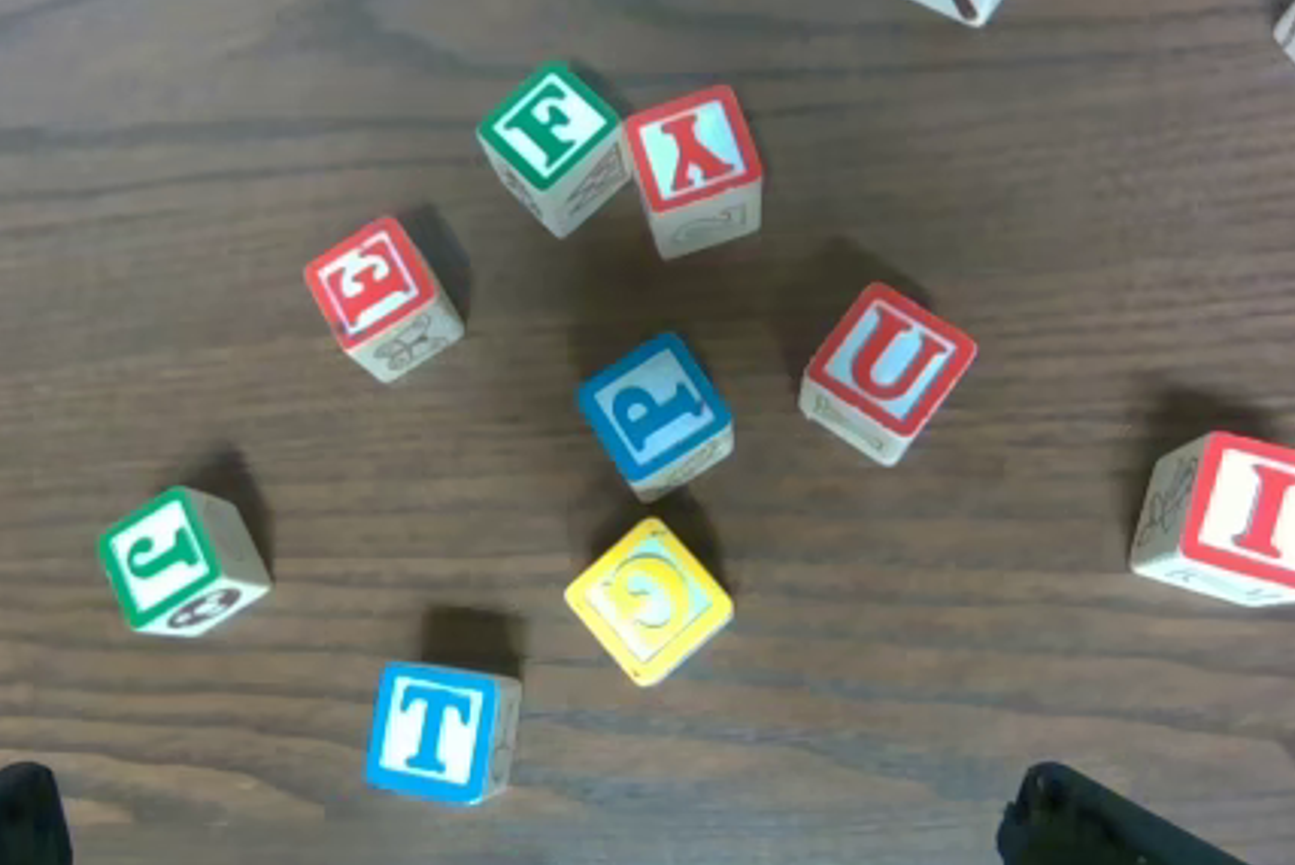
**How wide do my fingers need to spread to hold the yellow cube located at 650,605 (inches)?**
1.2 in

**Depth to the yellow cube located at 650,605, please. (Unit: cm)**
23.5 cm

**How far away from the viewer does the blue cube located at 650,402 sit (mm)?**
244 mm

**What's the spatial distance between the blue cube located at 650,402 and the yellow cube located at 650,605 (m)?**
0.050 m

